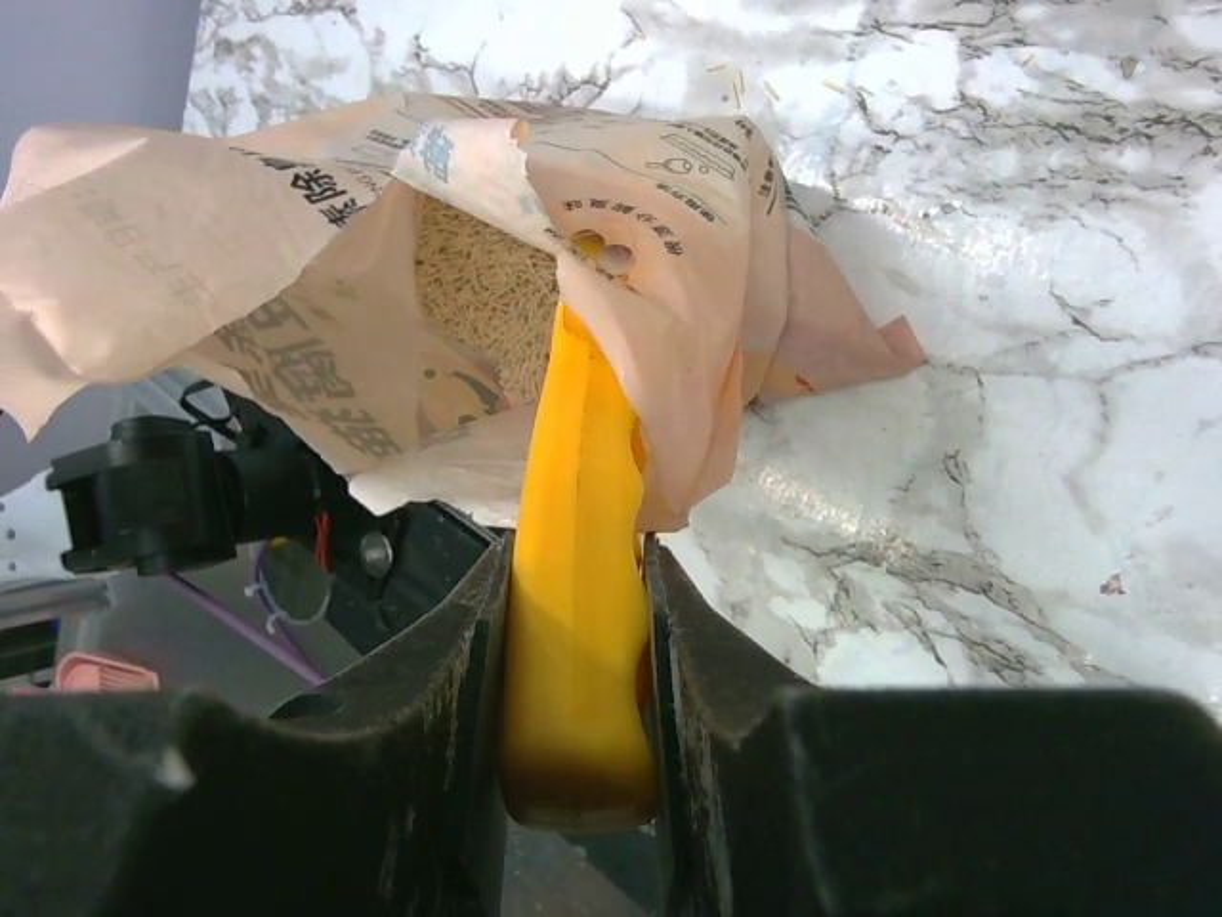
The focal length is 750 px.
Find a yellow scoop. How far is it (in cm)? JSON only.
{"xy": [575, 746], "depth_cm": 10.3}
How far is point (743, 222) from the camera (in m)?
0.20
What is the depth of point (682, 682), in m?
0.08
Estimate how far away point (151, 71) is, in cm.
58.1
